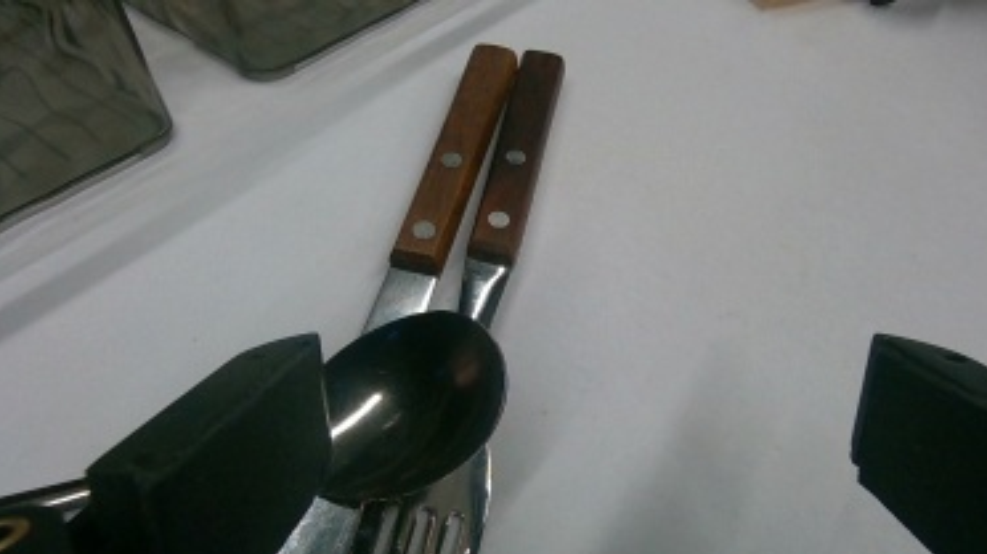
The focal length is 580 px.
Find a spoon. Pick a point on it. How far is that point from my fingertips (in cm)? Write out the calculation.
Where the fingertips would meet: pixel (587, 355), depth ≈ 11.4 cm
Spoon: pixel (415, 377), depth ≈ 11.1 cm
Ahead = object depth - fingertip depth = 11.1 - 11.4 = -0.3 cm
Right of the fingertips ≈ -3.3 cm
Down from the fingertips ≈ 0.4 cm
Total distance = √(ahead² + right² + down²) = √((-0.3)² + (-3.3)² + 0.4²) = 3.3 cm
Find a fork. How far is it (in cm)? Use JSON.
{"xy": [420, 534], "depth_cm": 11.0}
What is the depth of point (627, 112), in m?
0.210
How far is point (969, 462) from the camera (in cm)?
6.8
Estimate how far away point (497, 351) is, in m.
0.116
